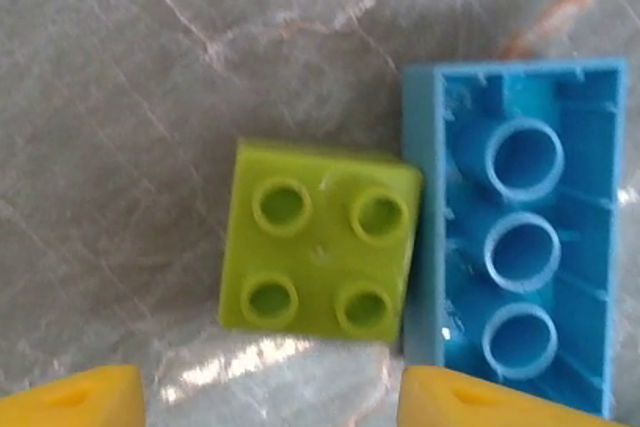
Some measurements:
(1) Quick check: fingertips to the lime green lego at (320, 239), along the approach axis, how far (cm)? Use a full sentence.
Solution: The gripper's remaining advance to be level with the lime green lego at (320, 239) is 1.9 cm.
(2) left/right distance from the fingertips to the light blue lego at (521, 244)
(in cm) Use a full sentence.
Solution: To line the gripper up with the light blue lego at (521, 244), it needs to move 4.4 cm to the right.
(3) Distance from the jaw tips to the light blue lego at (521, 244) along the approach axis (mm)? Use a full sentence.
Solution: The remaining forward travel before the fingers are even with the light blue lego at (521, 244) is 22 mm.
